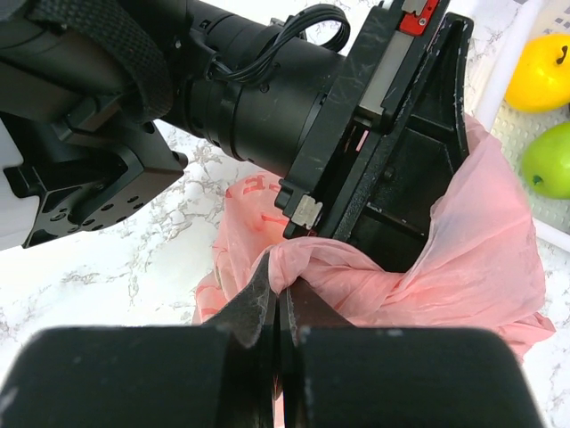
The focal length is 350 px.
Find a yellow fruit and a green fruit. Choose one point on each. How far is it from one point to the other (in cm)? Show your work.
Yellow fruit: pixel (539, 88), depth ≈ 36.1 cm
Green fruit: pixel (547, 155), depth ≈ 35.2 cm
Difference in the image plane ≈ 7.2 cm
Depth difference = 36.1 − 35.2 = 0.9 cm
Straight-line distance = √(difference in the image plane² + depth difference²) = √(7.2² + 0.9²) = 7.3 cm
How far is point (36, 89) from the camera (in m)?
0.11
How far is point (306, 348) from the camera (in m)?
0.03
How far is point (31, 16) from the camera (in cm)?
8.0
